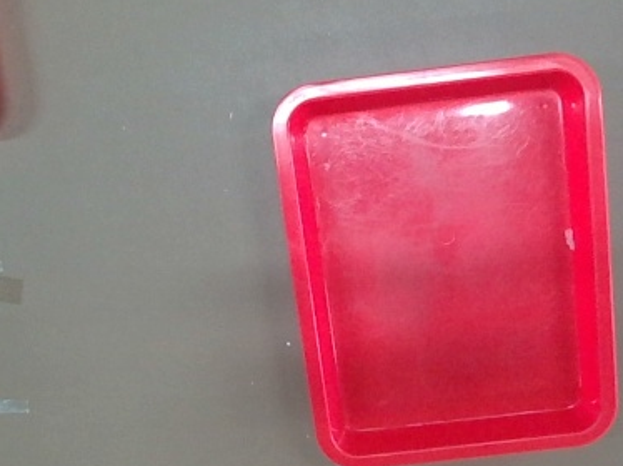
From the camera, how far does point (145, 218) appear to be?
0.581 m

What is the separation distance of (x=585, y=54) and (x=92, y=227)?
44.6 cm

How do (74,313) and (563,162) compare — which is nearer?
(563,162)

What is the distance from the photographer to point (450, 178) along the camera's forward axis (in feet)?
1.788

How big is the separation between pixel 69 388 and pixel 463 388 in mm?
363

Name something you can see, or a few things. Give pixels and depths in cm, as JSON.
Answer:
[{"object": "plain red rectangular tray", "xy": [447, 260], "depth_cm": 55.3}]

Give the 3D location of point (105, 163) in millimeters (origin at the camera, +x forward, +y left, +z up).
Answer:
(579, 176, 58)

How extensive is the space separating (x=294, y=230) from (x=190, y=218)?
100mm

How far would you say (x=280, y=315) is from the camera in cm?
57.8

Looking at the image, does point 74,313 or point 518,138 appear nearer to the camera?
point 518,138

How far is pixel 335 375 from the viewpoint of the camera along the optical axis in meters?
0.570

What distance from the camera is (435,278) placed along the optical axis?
55.7 centimetres

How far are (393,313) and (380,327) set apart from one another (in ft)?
0.055

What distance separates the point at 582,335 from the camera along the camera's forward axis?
0.542 m

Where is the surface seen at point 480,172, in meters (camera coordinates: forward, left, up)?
(0.541, -0.144, 0.051)

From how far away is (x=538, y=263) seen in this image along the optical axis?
1.786 feet

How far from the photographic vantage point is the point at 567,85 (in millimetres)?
505
